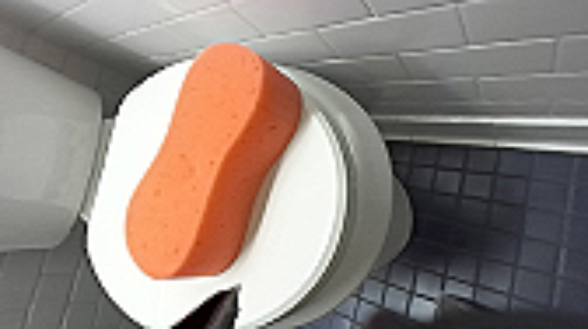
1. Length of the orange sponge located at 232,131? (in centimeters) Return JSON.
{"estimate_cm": 21.5}
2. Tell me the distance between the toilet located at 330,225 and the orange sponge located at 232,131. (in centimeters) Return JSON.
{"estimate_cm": 11.6}
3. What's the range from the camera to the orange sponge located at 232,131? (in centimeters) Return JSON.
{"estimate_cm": 26.3}
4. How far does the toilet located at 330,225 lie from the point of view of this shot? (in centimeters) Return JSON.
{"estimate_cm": 25.7}
